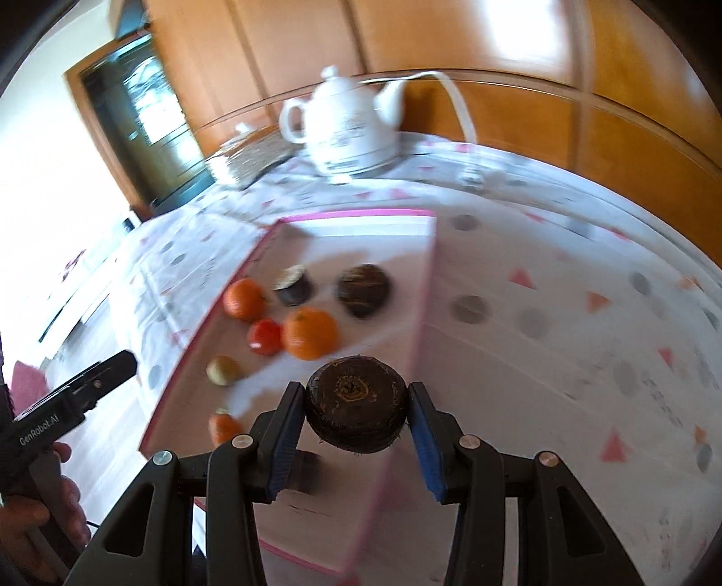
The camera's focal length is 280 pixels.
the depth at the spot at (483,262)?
0.235 meters

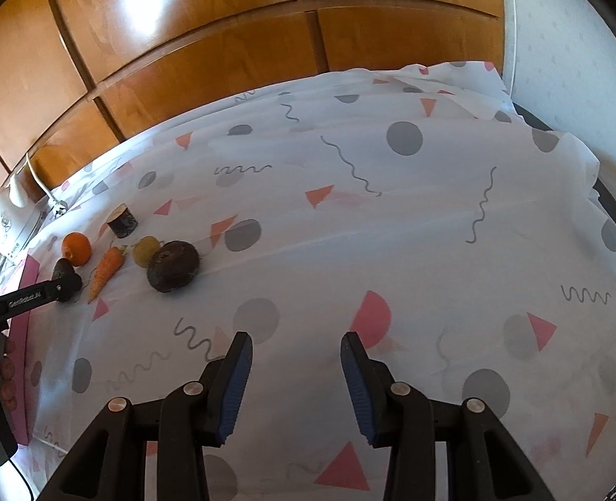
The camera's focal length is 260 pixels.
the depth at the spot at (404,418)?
0.059 meters

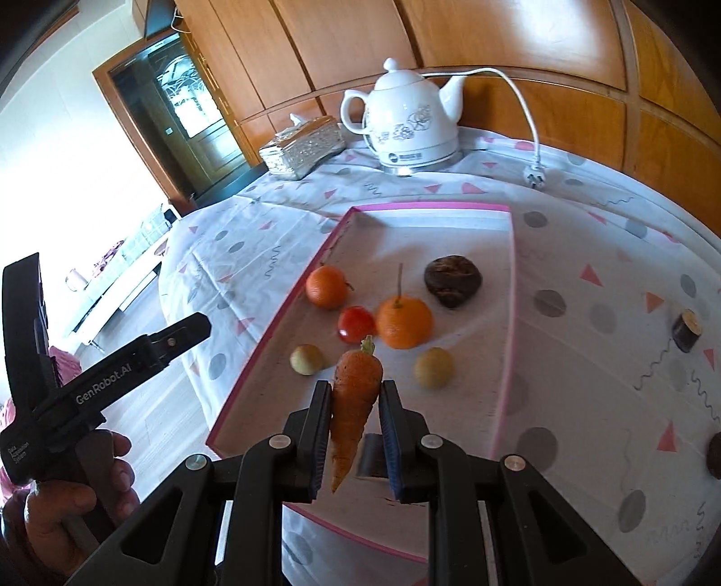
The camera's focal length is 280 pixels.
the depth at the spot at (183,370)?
1.097 meters

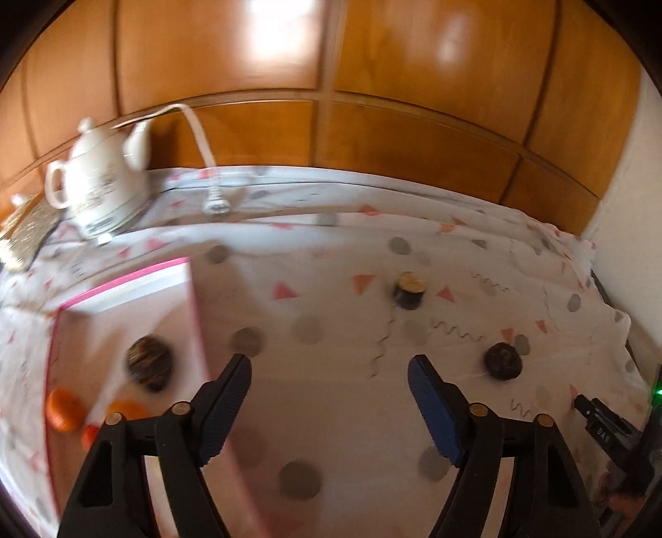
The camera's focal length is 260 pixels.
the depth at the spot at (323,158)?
0.382 meters

